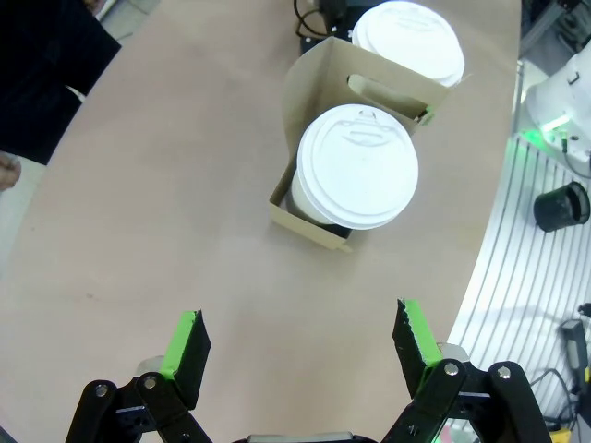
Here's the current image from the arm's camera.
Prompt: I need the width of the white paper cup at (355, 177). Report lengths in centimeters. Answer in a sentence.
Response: Edge to edge, the white paper cup at (355, 177) spans 8.7 centimeters.

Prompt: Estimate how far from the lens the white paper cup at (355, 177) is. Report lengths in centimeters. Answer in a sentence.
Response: From the lens, the white paper cup at (355, 177) is about 22.3 centimeters away.

